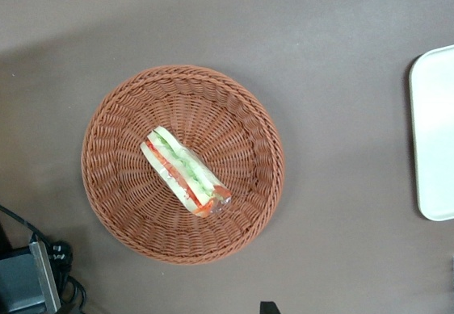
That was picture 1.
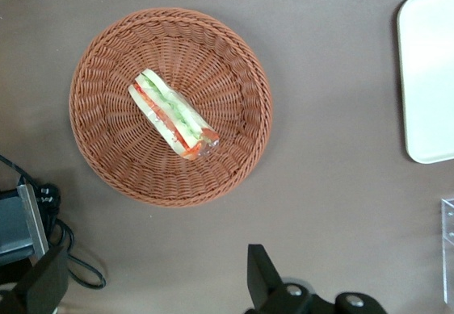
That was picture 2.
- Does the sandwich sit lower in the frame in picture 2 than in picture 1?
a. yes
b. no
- b
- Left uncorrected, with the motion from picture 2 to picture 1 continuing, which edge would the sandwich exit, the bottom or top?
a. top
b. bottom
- b
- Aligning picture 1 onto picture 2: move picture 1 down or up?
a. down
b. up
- b
